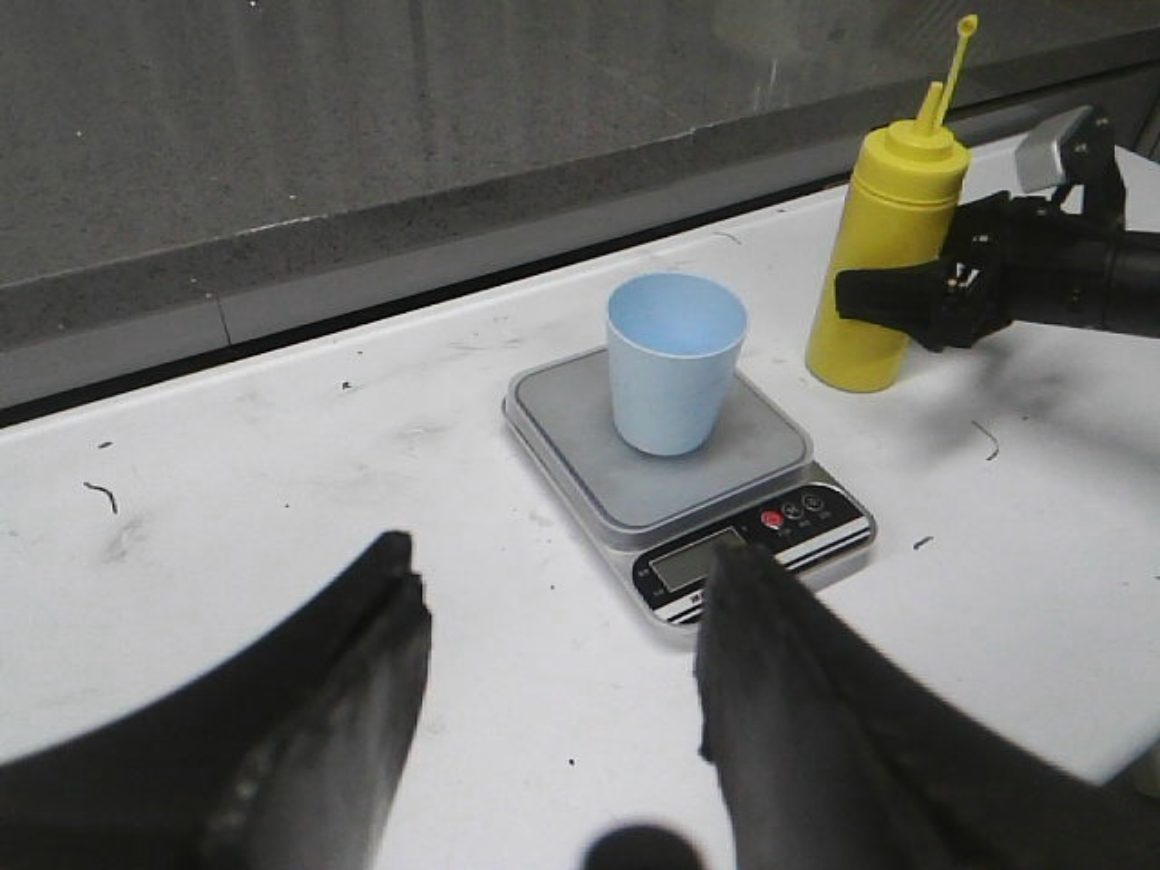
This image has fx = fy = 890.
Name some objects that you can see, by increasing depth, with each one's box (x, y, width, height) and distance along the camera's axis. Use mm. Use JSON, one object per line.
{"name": "gray digital kitchen scale", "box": [504, 348, 371, 285], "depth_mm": 467}
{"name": "light blue cup", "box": [607, 274, 140, 183], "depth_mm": 512}

